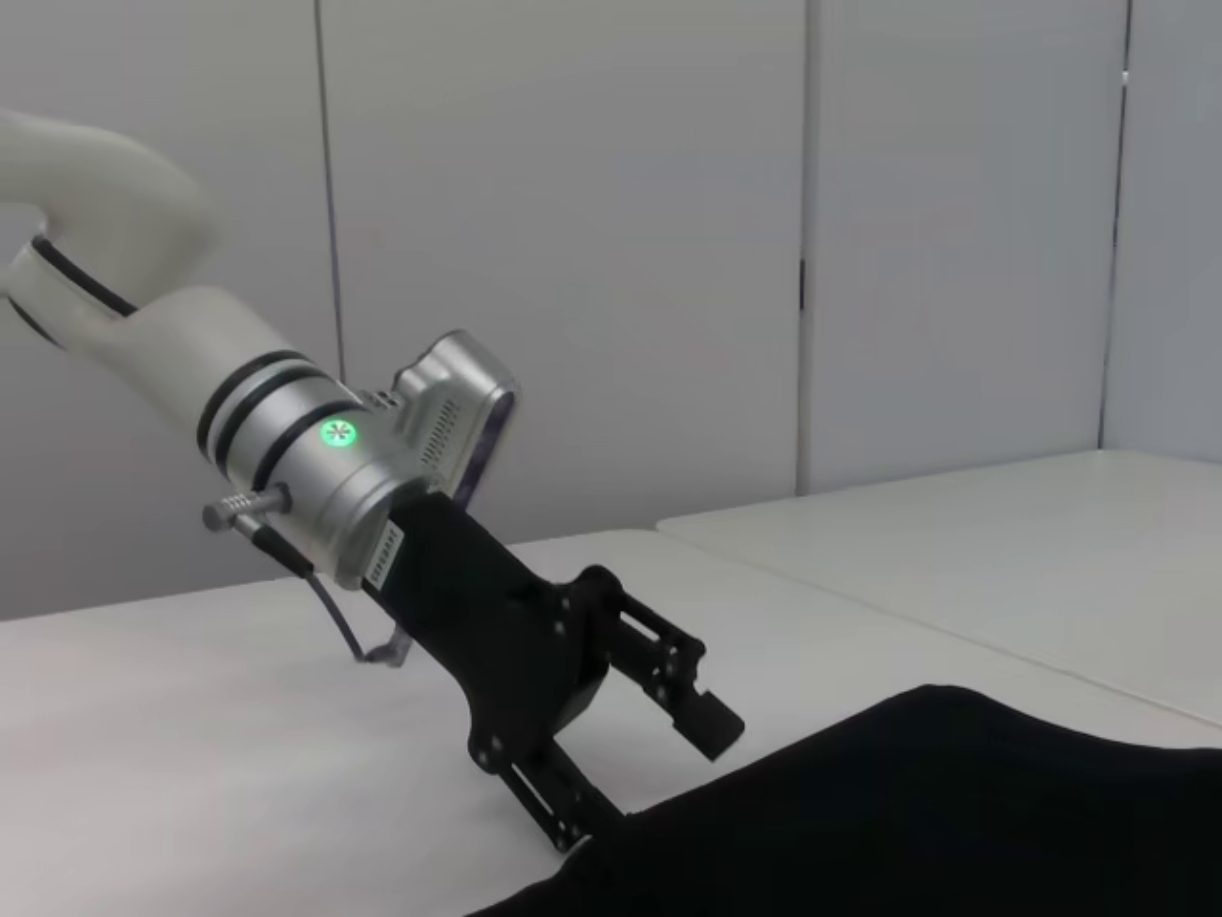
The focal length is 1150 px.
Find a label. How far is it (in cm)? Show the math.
Location: (392, 535)
Edge pixels: (372, 584), (396, 528)
Apparent size = sqrt((396 - 372)^2 + (584 - 528)^2) = 61 px
Actual size ≈ 2.4 cm
Distance = focal length * actual size / apparent size = 1150 * 2.4 / 61 = 45.2 cm
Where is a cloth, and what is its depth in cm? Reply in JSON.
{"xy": [936, 803], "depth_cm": 46.1}
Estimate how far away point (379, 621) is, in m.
0.713
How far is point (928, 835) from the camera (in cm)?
43.4
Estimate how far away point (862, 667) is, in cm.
61.7
